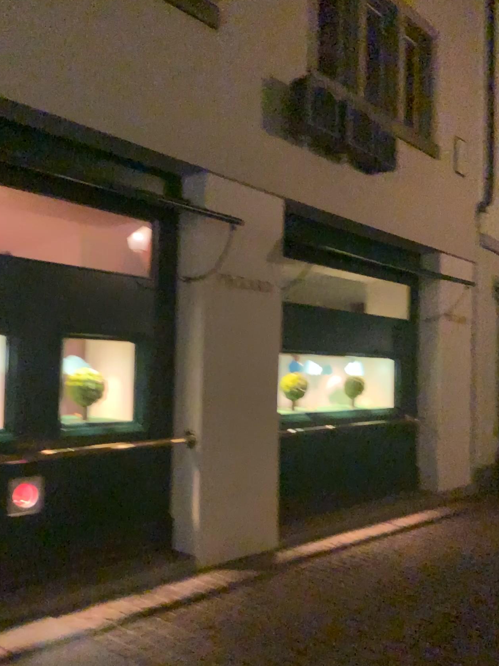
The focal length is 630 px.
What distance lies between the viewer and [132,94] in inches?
176

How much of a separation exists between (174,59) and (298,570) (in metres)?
4.02

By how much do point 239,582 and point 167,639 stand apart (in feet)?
3.54

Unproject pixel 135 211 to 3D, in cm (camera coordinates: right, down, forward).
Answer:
(-84, -90, 471)

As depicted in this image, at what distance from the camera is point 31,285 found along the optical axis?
424 cm

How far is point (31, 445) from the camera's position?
422cm

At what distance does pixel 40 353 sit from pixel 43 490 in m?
0.93

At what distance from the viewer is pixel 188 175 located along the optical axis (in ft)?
15.6

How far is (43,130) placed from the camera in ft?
13.3

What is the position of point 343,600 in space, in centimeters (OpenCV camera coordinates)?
(65, 185, 437)

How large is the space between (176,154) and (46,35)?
118 cm

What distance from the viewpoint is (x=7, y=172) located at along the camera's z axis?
4075mm

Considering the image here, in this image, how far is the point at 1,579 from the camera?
3982mm

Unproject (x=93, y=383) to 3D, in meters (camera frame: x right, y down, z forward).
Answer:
(-1.16, 0.37, 4.72)

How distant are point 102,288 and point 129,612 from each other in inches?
87.8

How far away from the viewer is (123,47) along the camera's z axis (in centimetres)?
443

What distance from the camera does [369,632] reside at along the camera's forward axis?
3.87m
